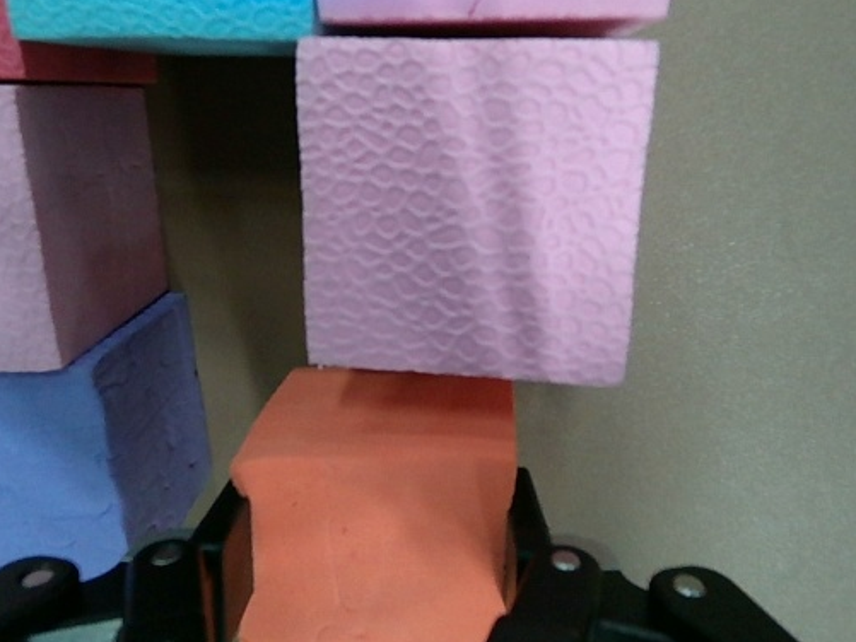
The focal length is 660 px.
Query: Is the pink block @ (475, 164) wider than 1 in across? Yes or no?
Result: yes
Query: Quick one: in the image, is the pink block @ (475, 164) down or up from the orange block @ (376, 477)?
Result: up
